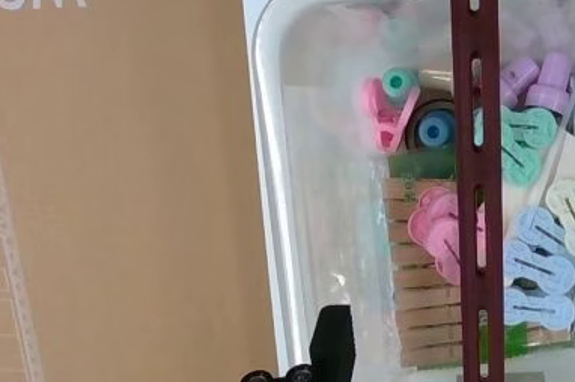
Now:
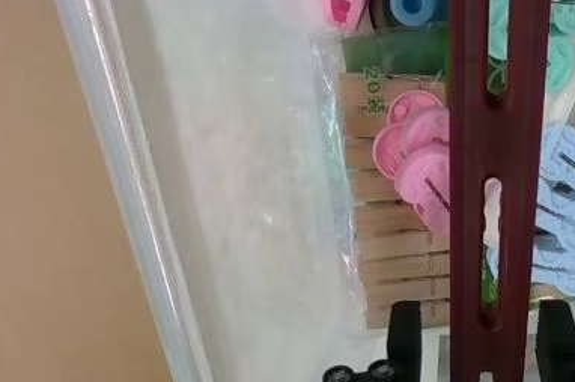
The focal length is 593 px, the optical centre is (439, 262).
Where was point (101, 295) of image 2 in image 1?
[185, 367]
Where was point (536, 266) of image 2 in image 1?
[526, 308]
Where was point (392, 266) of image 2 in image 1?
[419, 315]
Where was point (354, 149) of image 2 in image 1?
[394, 228]
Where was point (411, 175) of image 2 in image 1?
[434, 236]
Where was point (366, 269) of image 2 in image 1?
[400, 318]
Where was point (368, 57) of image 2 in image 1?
[404, 167]
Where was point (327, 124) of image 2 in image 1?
[376, 213]
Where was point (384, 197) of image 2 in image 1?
[415, 262]
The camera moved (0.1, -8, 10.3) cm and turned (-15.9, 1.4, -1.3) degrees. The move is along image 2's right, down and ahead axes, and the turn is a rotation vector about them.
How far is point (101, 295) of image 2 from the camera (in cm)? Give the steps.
Same point in image 1: (185, 367)
Lens distortion: small
With the camera's turn undone = (185, 367) rotated by (15.9, -1.4, 1.3) degrees = (170, 195)
Shift in y = 195 - 295 = -100 px
Pixels from centre = 195 - 262 = -67 px
Depth = (focal length * move down - pixels from centre * move ahead) / shift = (593 * (-8) - (-67) * 10.3) / (-100) = (-4744 - (-690.1)) / (-100) = -4053.9 / (-100) = 40.5 cm
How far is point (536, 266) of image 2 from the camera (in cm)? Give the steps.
Same point in image 1: (526, 308)
Lens distortion: small
With the camera's turn undone = (526, 308) rotated by (15.9, -1.4, 1.3) degrees = (513, 144)
Shift in y = 144 - 266 = -122 px
Pixels from centre = 144 - 262 = -118 px
Depth = (focal length * move down - pixels from centre * move ahead) / shift = (593 * (-8) - (-118) * 10.3) / (-122) = (-4744 - (-1215.4)) / (-122) = -3528.6 / (-122) = 28.9 cm
